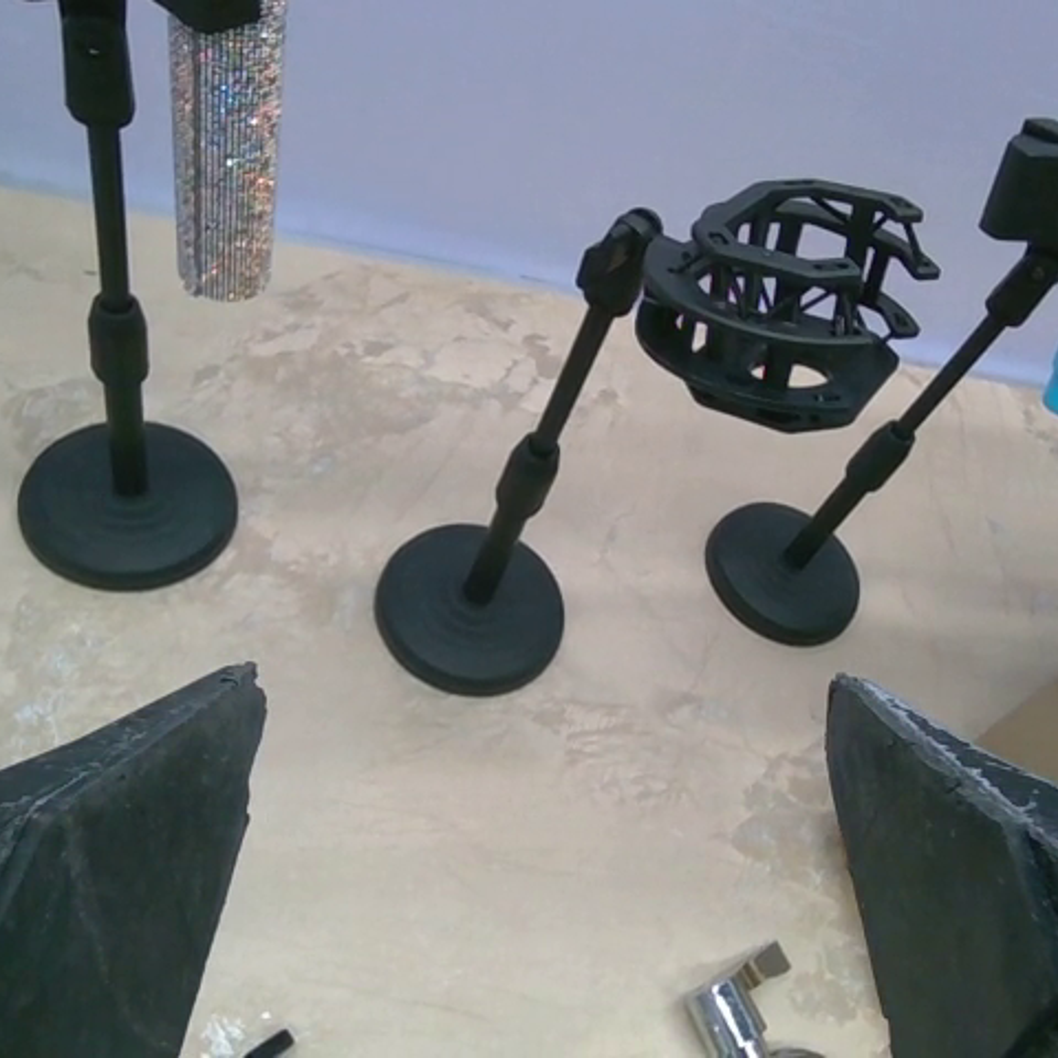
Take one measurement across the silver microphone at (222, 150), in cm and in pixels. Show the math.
True size ≈ 3.7 cm
Endpoints: (175, 150), (276, 150)
Size in pixels = 276 - 175 = 101 px
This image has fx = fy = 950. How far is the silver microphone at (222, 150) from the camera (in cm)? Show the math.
Distance from the camera = focal length × true size / size in pixels = 950 × 3.7 / 101 = 34.8 cm
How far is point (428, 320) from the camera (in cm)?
68.9
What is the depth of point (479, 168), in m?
0.70
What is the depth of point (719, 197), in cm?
73.5
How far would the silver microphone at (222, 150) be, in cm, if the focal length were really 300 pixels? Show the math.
Distance from the camera = focal length × true size / size in pixels = 300 × 3.7 / 101 = 11.0 cm
